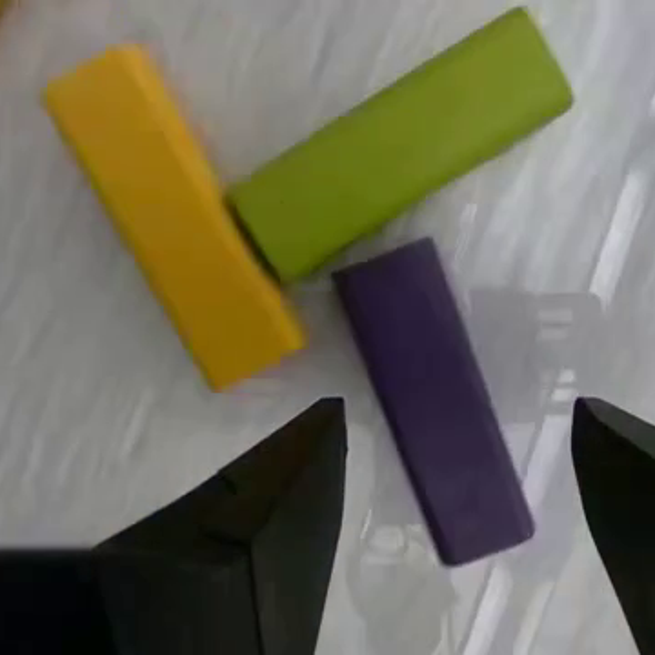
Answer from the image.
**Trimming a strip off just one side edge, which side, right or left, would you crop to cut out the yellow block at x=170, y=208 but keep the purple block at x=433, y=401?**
Left.

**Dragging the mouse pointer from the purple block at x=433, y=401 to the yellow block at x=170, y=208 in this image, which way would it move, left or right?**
Left.

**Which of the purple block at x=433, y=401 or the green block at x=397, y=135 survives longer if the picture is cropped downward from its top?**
The purple block.

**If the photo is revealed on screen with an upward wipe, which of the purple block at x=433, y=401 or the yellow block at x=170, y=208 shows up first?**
The purple block.

